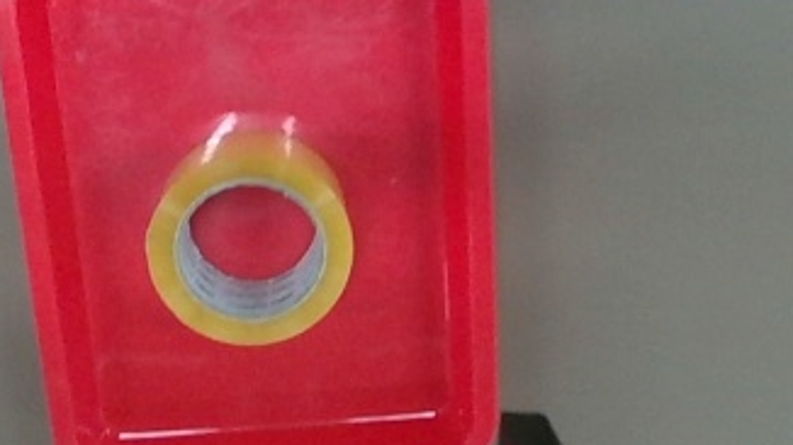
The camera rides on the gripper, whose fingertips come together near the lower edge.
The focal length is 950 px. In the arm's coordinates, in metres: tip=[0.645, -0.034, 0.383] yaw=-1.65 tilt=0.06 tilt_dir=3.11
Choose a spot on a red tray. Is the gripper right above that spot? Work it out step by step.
Red tray: at (295, 66)
Going straight down, the gripper lands at: (265, 81)
Error right in the image ≈ 0.017 m
Error up in the image ≈ 0.008 m
Image right, in the arm's axes = (cos(yaw), sin(yaw)) = (cos(-1.65), sin(-1.65)) = (-0.079, -0.997)
Image up, in the arm's axes = (-sin(yaw), cos(yaw)) = (0.997, -0.079)
Move = error right × image right + error up × image up = 0.017 × (-0.079, -0.997) + 0.008 × (0.997, -0.079) = (0.007, -0.018) m
New position = tip + move = (0.645, -0.034) + (0.007, -0.018) = (0.652, -0.052) m
Length of the move = √(0.007² + (-0.018)²) = 0.019 m
Lined up (within 0.02 m)? 0.019 < 0.02, so yes
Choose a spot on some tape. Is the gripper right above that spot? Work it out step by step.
Tape: at (242, 310)
Going straight down, the gripper lands at: (265, 81)
Error right in the image ≈ -0.015 m
Error up in the image ≈ -0.125 m
Image right, in the arm's axes = (cos(yaw), sin(yaw)) = (cos(-1.65), sin(-1.65)) = (-0.079, -0.997)
Image up, in the arm's axes = (-sin(yaw), cos(yaw)) = (0.997, -0.079)
Move = error right × image right + error up × image up = -0.015 × (-0.079, -0.997) + (-0.125) × (0.997, -0.079) = (-0.123, 0.025) m
New position = tip + move = (0.645, -0.034) + (-0.123, 0.025) = (0.522, -0.009) m
Length of the move = √((-0.123)² + 0.025²) = 0.126 m
Lined up (within 0.02 m)? 0.126 ≥ 0.02, so no
